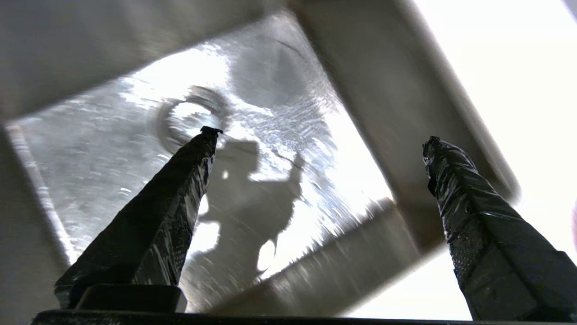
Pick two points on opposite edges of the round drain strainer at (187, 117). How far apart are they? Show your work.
True size ≈ 10.9 cm
Opposite edges: (158, 131), (224, 100)
Size in the image = √((224 - 158)² + (131 - 100)²) = 73 px
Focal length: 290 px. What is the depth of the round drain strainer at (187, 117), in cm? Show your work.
Depth = focal length · true size / size in the image = 290 · 10.9 / 73 = 43.3 cm
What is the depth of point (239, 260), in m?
0.440
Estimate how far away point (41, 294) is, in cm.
34.8
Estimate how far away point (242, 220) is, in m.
0.447
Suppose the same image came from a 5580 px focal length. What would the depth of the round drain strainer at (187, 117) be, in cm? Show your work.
Depth = focal length · true size / size in the image = 5580 · 10.9 / 73 = 833.2 cm
